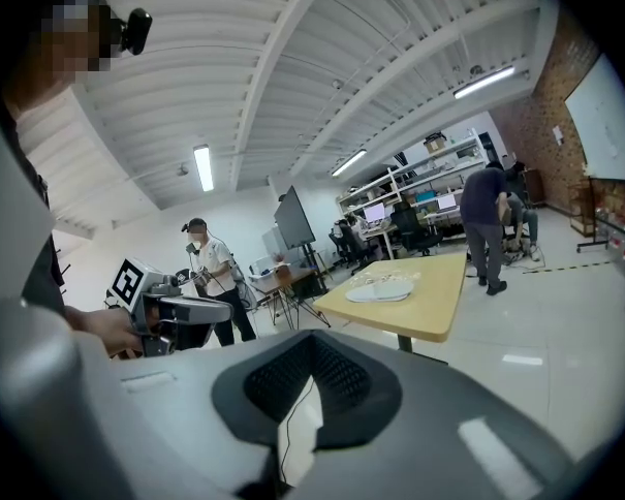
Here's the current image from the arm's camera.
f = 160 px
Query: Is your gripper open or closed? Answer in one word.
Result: Closed
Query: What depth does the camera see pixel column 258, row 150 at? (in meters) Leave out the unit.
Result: 2.55
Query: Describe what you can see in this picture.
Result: A wide-angle view past a gripper shows a bright workshop-like office with a light wooden table holding a white object, several people, desks with monitors, shelves and a large screen on a stand.
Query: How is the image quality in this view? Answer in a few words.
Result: Bright, slightly soft, with fisheye distortion
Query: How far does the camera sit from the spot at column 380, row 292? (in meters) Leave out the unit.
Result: 0.59
